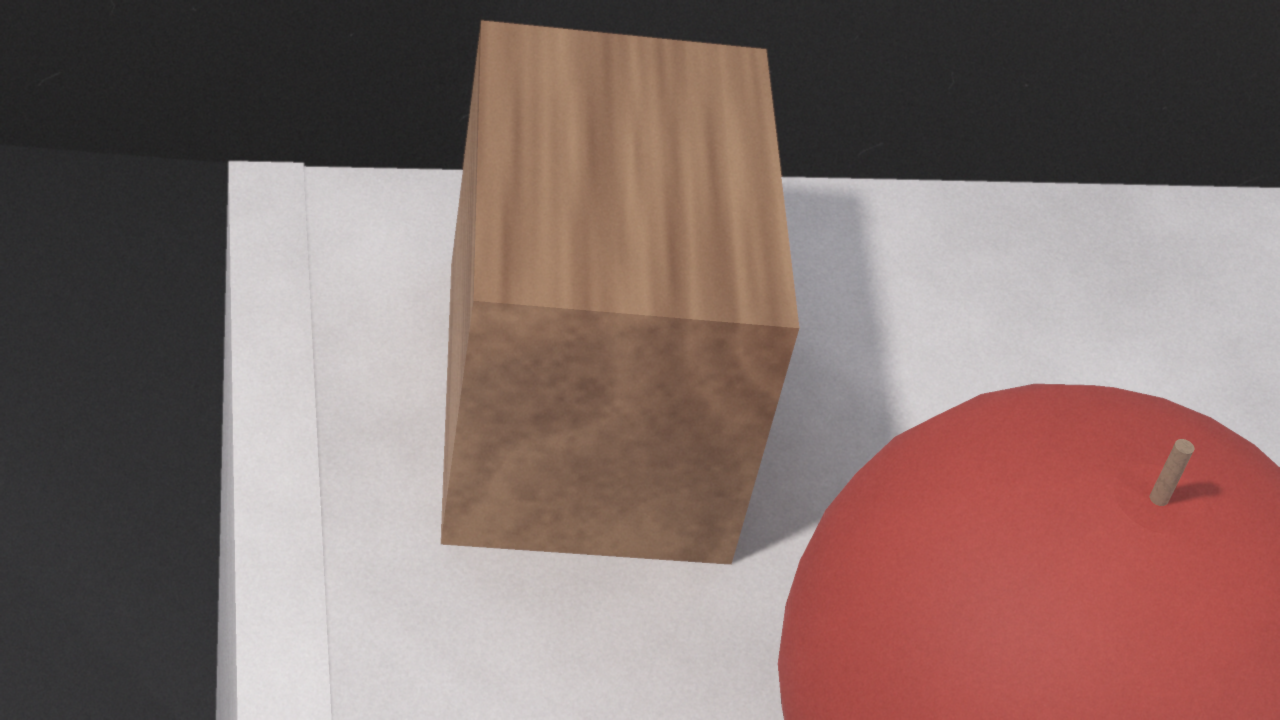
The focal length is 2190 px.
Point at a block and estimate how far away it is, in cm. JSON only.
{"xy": [614, 296], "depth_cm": 32.4}
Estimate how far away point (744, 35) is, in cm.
71.6
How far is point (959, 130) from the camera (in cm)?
75.0
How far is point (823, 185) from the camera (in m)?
0.437
